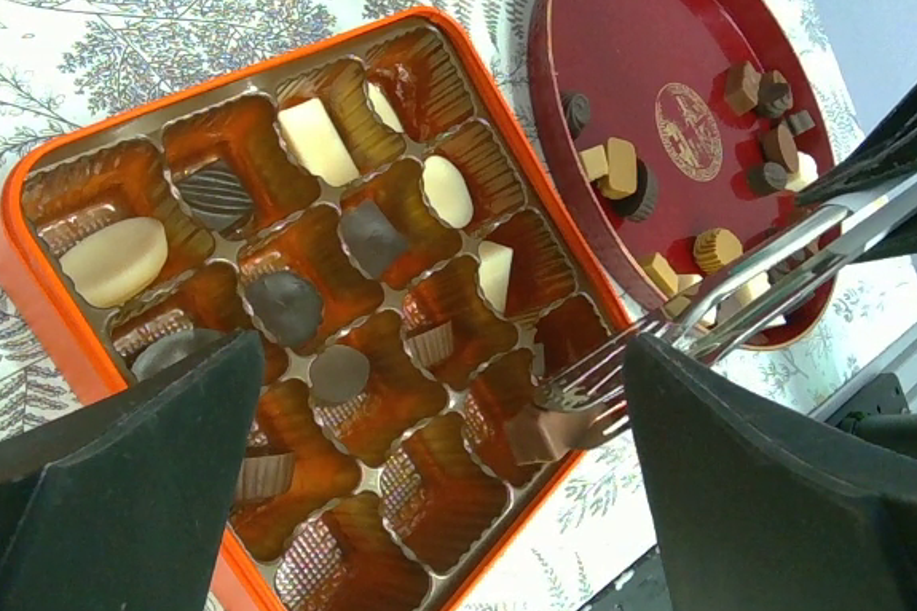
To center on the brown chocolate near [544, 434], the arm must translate right.
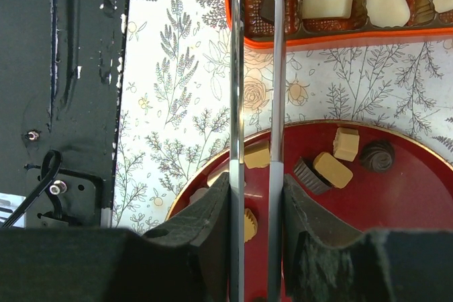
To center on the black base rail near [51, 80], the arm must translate left.
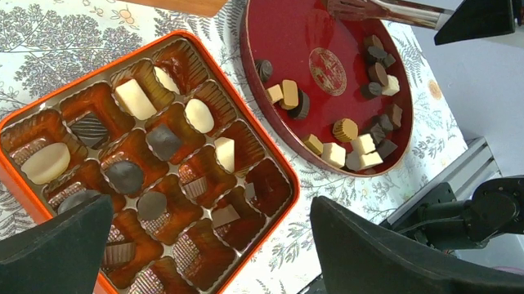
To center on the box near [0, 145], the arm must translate left.
